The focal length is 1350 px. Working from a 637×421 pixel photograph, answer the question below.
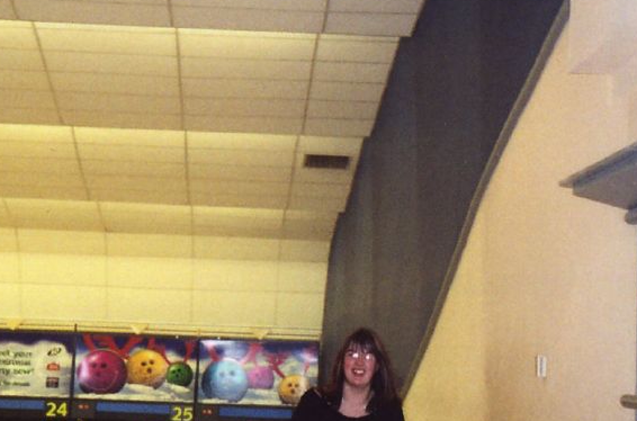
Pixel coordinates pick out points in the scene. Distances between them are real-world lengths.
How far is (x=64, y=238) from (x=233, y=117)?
4.46 m

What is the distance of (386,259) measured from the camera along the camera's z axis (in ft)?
28.9

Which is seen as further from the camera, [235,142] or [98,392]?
[98,392]

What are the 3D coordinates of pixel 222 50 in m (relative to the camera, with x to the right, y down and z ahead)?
(-0.64, -1.06, 8.92)

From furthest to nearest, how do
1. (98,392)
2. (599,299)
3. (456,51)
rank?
1. (98,392)
2. (456,51)
3. (599,299)

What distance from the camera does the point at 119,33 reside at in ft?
28.7

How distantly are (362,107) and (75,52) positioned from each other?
2148 mm

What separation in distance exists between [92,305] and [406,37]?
23.3ft

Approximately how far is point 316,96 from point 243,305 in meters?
5.29

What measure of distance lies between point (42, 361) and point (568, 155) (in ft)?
34.0

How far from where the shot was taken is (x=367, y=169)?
34.5ft

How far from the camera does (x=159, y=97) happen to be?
32.0 feet

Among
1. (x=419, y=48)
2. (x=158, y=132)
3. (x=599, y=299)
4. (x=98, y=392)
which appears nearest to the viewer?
(x=599, y=299)

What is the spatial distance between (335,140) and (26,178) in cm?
302

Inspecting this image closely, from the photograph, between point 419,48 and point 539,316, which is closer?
point 539,316

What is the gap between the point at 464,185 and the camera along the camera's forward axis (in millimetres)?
5984

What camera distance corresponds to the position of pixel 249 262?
14.3m

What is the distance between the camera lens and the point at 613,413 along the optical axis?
12.6ft

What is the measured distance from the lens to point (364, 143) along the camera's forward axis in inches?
430

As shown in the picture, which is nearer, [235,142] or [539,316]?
[539,316]

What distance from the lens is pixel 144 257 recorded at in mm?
14232

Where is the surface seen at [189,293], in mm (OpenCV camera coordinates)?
(-1374, 878, 14500)

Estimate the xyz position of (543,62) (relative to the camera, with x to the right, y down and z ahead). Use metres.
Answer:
(0.75, -0.50, 4.52)
